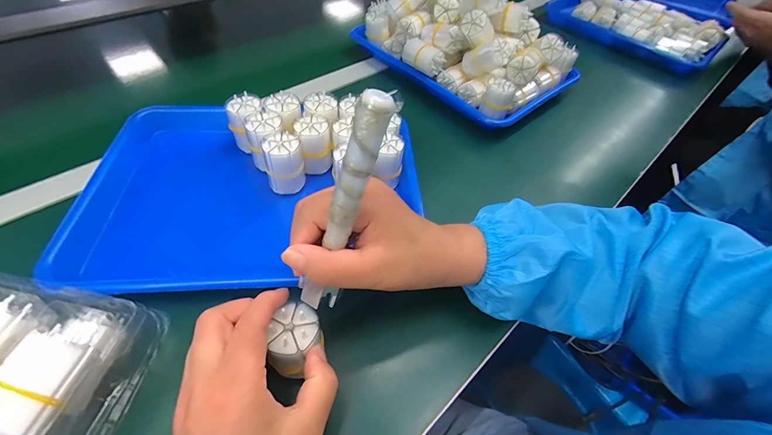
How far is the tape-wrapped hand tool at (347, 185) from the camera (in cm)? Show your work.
Edge pixels: (383, 91), (311, 306)
True size across the view ≈ 13.2 cm
Size in pixels = √((383 - 311)² + (306 - 91)²) = 227 px
Focal length ≈ 340 px
Distance from the camera = focal length · true size / size in pixels = 340 · 13.2 / 227 = 19.8 cm
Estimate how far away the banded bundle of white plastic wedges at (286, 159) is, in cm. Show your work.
Edge pixels: (278, 132), (290, 194)
True size across the view ≈ 6.7 cm
Size in pixels = √((290 - 278)² + (194 - 132)²) = 63 px
Distance from the camera = focal length · true size / size in pixels = 340 · 6.7 / 63 = 36.2 cm
